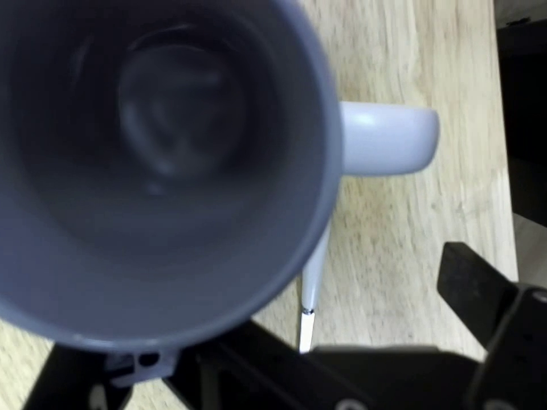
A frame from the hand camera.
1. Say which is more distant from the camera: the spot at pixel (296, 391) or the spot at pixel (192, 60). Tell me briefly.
That's the spot at pixel (192, 60).
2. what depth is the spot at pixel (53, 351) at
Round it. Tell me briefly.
Somewhere near 9 centimeters.
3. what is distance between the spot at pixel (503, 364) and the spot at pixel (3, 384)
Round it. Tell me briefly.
It's about 26 centimeters.
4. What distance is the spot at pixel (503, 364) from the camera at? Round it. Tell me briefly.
Around 8 centimeters.
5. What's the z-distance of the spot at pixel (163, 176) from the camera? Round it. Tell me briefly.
I'd estimate 19 centimeters.
